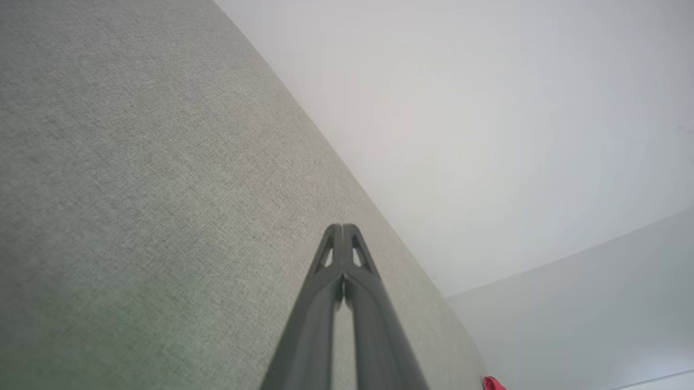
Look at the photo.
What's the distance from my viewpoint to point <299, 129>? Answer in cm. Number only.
39.3
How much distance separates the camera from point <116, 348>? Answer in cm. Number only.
12.7
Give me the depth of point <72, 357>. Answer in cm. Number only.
11.3
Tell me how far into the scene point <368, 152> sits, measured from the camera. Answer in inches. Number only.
25.8
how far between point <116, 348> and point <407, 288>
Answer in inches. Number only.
14.3
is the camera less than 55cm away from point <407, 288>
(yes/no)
Yes
